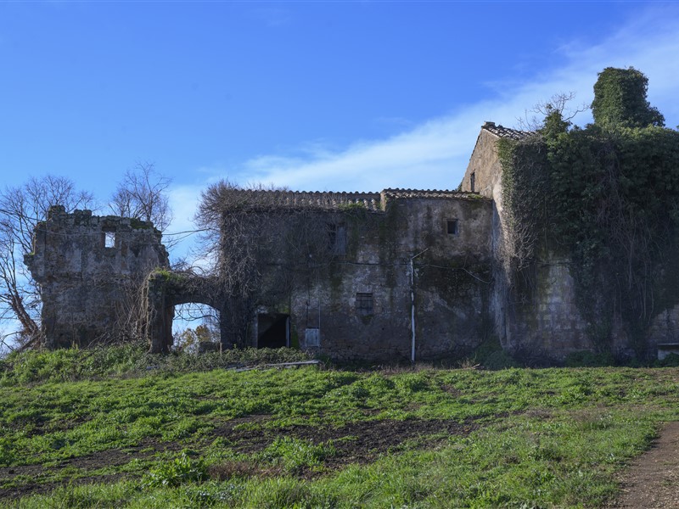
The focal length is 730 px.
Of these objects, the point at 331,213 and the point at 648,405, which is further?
the point at 331,213

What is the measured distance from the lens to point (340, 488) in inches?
452

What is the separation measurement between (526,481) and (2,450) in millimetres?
11145

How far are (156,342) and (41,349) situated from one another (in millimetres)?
5863

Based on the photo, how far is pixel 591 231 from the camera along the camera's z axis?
26.3 m

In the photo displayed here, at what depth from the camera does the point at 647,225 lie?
1037 inches

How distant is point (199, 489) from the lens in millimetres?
11460

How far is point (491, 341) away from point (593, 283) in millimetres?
4286

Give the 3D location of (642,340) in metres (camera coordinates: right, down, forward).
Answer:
(10.85, 3.09, 25.90)

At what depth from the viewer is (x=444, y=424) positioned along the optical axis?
15.9m

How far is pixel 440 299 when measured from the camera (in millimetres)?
28084

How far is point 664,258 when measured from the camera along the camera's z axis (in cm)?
2633

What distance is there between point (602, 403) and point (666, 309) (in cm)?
1068

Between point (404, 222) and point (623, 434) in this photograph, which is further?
point (404, 222)

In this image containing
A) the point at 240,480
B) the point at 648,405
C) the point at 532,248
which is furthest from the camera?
the point at 532,248

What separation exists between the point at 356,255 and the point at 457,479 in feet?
56.5

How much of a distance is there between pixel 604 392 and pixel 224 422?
31.0 ft

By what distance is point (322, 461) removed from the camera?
44.5 ft

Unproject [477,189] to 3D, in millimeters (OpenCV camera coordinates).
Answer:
(5932, -2792, 31201)

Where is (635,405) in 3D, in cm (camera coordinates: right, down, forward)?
(678, 347, 1656)

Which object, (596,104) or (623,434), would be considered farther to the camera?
(596,104)

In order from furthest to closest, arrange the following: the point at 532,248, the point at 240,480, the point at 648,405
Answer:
the point at 532,248 > the point at 648,405 > the point at 240,480

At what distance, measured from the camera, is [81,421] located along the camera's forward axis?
1810cm
